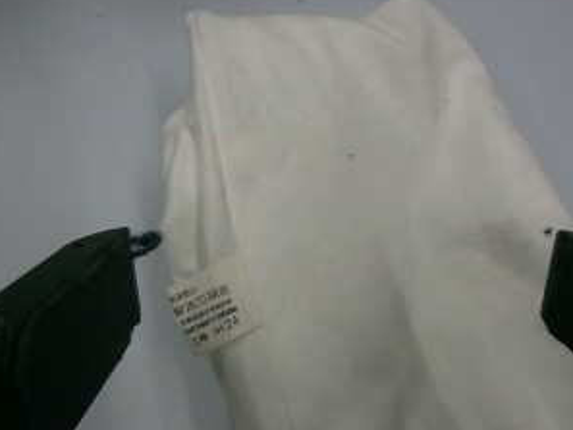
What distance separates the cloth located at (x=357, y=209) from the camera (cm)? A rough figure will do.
The cloth located at (x=357, y=209) sits about 14 centimetres away.
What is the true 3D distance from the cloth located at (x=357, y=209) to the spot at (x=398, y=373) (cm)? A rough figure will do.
Estimated: 5 centimetres.
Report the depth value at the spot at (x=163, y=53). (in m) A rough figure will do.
Estimated at 0.21 metres.
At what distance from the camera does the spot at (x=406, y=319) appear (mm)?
122 millimetres or so.
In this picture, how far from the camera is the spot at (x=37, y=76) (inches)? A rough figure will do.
Roughly 8 inches.
